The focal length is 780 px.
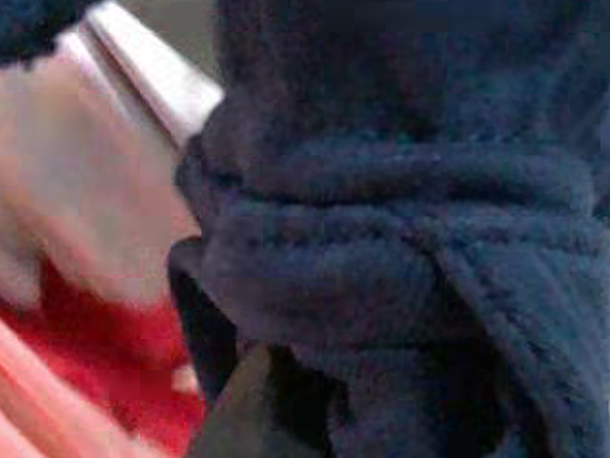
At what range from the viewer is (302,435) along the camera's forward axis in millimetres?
63

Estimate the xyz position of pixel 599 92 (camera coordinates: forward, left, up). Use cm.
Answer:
(6.8, -2.6, 1.2)

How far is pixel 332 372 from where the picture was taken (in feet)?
0.206

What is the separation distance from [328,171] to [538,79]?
0.019 metres

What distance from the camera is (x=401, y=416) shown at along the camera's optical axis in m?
0.060

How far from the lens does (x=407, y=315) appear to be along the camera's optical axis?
0.192ft

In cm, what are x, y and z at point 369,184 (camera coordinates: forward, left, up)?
(6.1, -0.5, 0.3)

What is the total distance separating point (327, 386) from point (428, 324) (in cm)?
1.2

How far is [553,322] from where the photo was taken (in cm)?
5.7

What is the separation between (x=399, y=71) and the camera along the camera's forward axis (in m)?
0.062

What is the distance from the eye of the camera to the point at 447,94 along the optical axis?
0.061 meters

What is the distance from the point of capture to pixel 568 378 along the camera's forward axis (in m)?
0.056

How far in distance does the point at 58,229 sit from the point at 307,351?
259 mm

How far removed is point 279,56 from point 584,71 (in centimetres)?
2.6

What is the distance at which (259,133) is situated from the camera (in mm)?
70

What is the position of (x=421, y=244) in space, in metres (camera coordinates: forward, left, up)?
(0.057, -0.009, -0.001)
